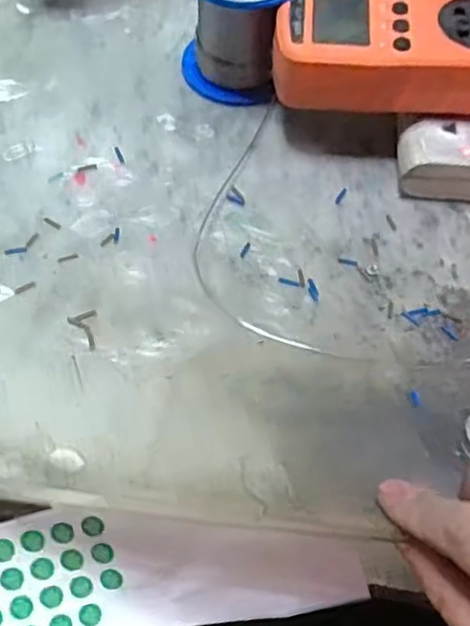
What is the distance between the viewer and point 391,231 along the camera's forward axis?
0.361m

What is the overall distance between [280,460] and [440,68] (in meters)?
0.217

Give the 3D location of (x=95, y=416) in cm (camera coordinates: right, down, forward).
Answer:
(-5.4, 4.0, 25.2)

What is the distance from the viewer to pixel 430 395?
289mm

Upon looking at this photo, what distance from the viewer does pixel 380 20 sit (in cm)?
35.3

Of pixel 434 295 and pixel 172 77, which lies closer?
pixel 434 295

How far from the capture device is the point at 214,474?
23.3cm

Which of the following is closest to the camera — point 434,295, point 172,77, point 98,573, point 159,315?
point 98,573

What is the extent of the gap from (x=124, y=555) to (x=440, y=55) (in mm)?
279

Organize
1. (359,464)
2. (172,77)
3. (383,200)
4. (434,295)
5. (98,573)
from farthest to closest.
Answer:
(172,77) → (383,200) → (434,295) → (98,573) → (359,464)

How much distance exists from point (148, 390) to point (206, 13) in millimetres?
234

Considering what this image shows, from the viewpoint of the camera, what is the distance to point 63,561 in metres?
0.268

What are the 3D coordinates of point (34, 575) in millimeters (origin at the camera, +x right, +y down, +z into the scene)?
(-85, 111, 267)

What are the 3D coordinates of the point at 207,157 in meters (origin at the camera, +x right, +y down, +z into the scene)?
(-0.016, -0.086, 0.382)

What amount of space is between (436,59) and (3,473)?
277 millimetres

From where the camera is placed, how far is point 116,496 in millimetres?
223

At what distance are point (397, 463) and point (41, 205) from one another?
22.4 centimetres

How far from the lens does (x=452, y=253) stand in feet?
1.166

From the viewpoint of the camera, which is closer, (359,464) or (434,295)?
(359,464)

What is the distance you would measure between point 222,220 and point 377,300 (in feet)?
0.300

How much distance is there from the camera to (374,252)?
0.351m

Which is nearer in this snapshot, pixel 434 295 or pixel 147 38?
pixel 434 295

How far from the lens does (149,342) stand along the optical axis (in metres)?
0.288
